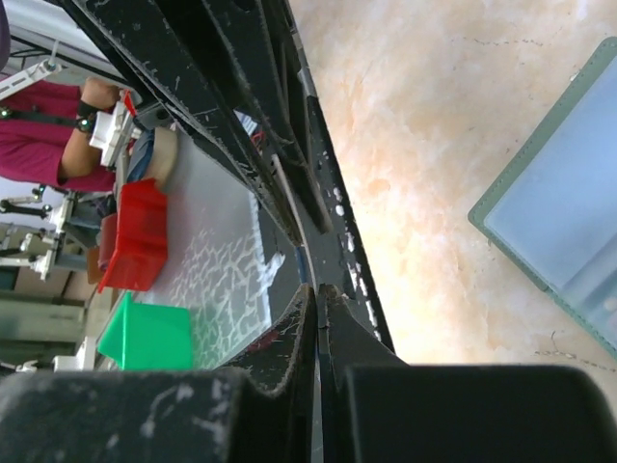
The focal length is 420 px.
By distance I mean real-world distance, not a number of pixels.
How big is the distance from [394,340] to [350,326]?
0.554ft

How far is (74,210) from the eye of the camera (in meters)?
2.870

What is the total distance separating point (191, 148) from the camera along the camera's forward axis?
0.707 metres

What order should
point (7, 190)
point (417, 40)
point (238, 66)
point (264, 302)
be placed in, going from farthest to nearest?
point (7, 190) → point (264, 302) → point (417, 40) → point (238, 66)

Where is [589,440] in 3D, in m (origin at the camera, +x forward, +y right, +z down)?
(0.029, 0.021, 0.015)

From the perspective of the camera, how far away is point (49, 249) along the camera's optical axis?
9.888 ft

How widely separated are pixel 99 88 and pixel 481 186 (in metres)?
1.392

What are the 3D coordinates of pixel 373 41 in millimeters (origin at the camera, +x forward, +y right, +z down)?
(342, 54, -156)

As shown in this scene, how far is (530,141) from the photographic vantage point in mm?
203

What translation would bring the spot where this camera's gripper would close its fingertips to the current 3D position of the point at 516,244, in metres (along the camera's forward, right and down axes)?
(0.050, 0.098, -0.015)

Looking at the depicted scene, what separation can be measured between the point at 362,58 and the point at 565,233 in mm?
234

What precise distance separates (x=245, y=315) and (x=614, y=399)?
1.050 feet

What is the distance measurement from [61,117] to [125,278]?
0.945 m

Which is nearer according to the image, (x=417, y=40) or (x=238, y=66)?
(x=238, y=66)

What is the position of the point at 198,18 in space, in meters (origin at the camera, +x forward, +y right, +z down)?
(0.139, -0.036, -0.070)

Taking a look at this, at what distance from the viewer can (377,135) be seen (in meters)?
0.313

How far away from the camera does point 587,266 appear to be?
17.1 cm

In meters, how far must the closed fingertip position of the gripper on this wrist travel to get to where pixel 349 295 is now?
0.156

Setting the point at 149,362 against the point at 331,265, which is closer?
the point at 331,265

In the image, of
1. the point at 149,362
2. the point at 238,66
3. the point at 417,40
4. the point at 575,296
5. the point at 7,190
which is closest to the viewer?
the point at 238,66

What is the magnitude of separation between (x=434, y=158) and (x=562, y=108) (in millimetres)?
80

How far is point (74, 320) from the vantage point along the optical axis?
494.9cm

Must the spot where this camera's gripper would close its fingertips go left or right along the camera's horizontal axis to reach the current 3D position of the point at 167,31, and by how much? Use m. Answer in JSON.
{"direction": "left", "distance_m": 0.047}

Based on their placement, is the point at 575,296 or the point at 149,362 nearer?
the point at 575,296

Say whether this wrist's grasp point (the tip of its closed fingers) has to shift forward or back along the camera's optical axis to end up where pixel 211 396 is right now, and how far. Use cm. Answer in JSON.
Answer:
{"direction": "back", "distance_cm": 11.6}

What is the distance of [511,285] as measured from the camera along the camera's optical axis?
0.200 meters

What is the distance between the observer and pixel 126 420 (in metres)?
0.032
